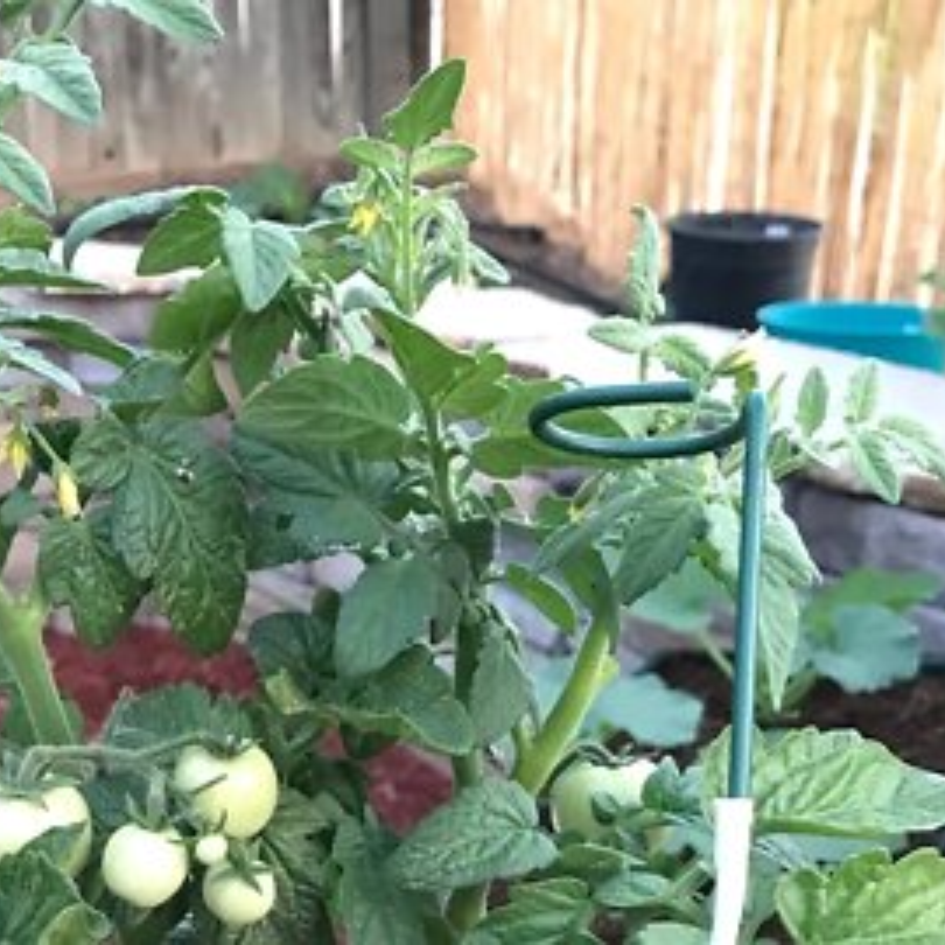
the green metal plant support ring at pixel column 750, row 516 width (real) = 0.4 feet.
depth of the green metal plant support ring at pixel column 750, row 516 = 4.8 feet.
